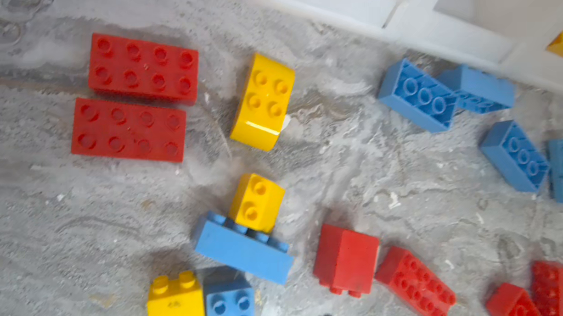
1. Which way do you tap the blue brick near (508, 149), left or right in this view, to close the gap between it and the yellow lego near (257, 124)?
left
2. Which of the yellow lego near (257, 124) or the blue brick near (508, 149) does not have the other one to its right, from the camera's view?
the blue brick
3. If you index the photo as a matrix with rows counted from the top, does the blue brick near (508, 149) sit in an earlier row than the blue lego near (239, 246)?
yes
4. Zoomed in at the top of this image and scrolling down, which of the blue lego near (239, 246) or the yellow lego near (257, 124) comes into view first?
the yellow lego
